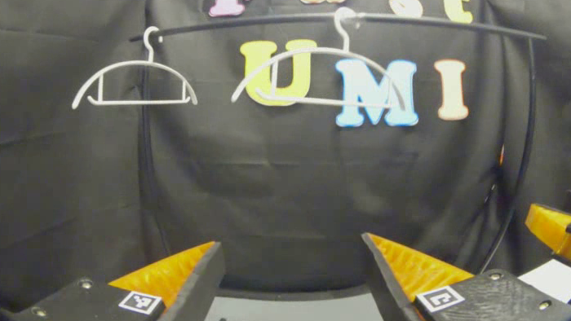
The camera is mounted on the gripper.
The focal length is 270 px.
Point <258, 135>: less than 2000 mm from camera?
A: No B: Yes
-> B
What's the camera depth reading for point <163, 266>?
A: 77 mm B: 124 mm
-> B
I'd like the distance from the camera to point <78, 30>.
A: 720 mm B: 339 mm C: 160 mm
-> A
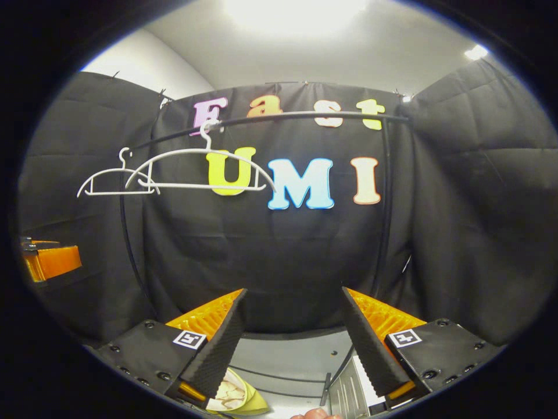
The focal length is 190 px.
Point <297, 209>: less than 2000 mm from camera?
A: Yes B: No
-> A
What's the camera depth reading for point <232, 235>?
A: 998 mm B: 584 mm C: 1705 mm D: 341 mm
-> A
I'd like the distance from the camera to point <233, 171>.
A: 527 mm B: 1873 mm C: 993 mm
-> C
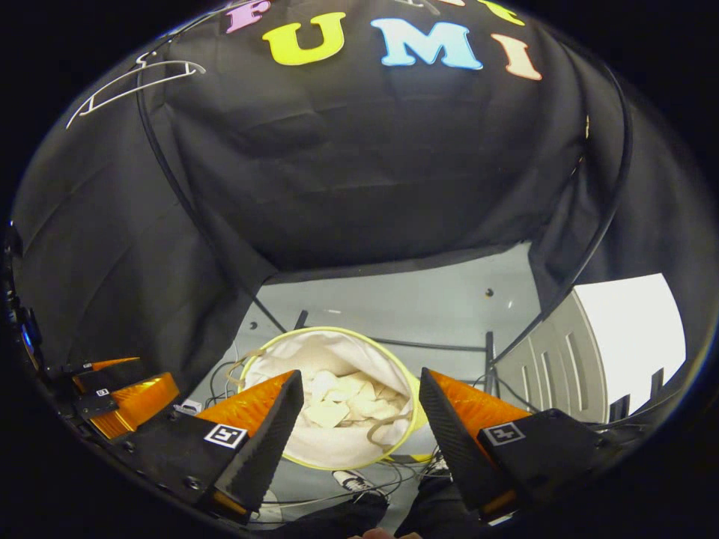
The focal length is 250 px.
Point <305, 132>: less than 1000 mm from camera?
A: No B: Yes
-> B
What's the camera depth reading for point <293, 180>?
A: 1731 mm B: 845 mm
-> B
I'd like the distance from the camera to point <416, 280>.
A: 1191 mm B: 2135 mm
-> A
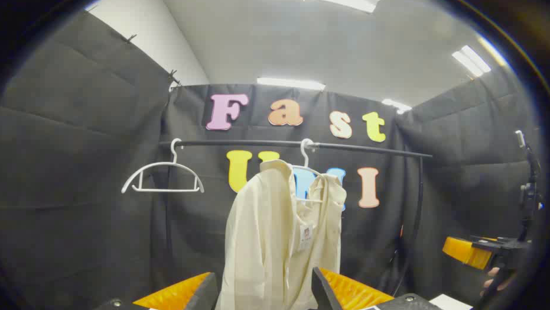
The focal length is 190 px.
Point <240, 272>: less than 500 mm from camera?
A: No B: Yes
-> B
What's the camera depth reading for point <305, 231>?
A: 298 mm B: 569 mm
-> B
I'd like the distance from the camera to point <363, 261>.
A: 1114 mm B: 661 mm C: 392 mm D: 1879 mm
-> A
